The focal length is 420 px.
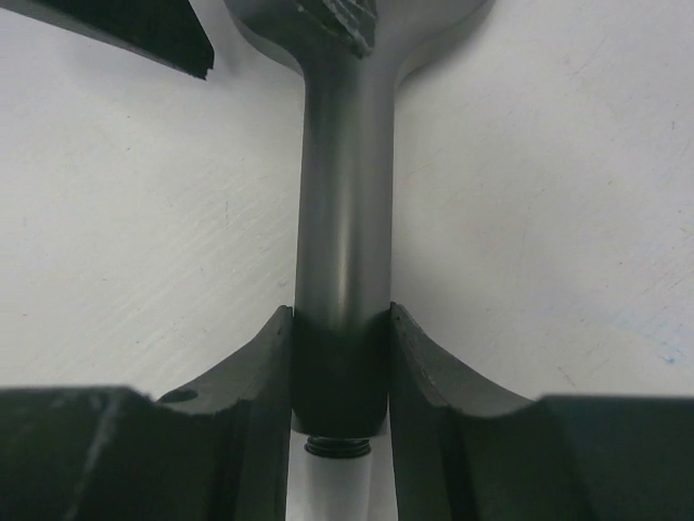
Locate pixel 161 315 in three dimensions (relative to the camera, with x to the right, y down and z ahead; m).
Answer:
(-0.071, 0.021, 0.161)

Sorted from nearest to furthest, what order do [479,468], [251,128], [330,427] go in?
[479,468] < [330,427] < [251,128]

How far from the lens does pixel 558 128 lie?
168mm

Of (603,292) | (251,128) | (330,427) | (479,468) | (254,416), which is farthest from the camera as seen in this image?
(251,128)

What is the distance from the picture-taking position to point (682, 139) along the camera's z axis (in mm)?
163

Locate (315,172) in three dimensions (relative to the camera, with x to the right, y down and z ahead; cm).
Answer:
(-1.1, -3.1, 14.6)

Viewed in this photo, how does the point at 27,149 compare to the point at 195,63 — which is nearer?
the point at 195,63

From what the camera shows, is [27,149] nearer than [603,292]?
No

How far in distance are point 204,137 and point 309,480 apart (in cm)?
13.8

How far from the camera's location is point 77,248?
0.169 metres

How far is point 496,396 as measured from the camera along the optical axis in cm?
7.2

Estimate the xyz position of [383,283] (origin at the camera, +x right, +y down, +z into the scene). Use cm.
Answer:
(1.3, 0.7, 14.2)

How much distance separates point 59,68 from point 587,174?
23.1cm

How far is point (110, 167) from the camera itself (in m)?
0.175

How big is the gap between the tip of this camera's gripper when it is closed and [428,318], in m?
0.033

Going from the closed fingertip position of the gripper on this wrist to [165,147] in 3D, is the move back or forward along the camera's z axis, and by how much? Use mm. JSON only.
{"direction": "forward", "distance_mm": 27}

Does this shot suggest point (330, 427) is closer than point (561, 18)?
Yes

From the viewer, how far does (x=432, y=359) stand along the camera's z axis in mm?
95

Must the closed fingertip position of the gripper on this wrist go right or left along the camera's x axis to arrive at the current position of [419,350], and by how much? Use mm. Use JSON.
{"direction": "right", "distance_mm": 19}

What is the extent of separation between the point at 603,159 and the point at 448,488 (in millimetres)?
153

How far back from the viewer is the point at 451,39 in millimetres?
170

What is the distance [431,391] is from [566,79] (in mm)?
156

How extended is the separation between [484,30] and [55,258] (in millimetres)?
202

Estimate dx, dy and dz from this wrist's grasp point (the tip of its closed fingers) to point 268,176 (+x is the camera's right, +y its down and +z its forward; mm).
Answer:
(-30, -52, 21)

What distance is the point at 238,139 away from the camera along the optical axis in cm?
17.5

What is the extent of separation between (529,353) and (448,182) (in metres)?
0.071

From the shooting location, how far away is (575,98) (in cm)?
17.0
